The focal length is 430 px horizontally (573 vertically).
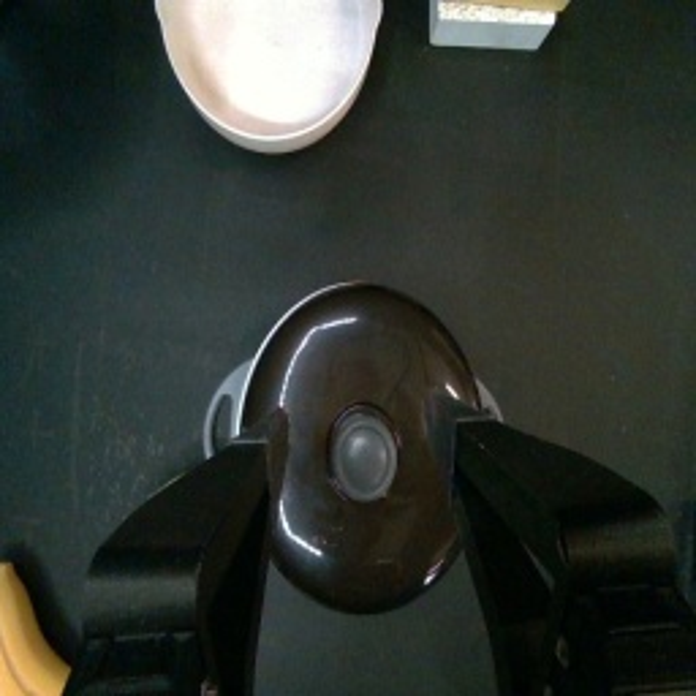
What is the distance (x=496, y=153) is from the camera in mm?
272

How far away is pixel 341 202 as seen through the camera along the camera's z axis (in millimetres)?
270

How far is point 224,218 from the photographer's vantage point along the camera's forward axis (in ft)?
0.878

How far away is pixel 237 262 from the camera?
0.880ft

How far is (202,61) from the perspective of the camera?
25.9 cm

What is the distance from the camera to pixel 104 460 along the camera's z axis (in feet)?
0.873

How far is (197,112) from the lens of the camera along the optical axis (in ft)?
0.874

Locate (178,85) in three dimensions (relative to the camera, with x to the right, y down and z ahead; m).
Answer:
(-0.108, -0.126, 0.266)

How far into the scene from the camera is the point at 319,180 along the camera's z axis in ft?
0.883

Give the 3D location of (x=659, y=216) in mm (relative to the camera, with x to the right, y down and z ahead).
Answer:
(203, -66, 276)

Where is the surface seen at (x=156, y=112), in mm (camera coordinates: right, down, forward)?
(-121, -113, 266)

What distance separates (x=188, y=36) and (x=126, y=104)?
0.051 meters

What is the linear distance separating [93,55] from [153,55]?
37mm

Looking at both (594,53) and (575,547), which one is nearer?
(575,547)

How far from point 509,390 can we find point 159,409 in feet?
0.732

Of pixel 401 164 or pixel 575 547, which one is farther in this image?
pixel 401 164

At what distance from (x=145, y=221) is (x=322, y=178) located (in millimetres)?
113

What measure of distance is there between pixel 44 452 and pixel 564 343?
0.335 meters

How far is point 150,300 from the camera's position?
267mm

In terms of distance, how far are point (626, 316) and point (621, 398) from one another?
0.040m

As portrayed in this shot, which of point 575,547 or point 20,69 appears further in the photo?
point 20,69
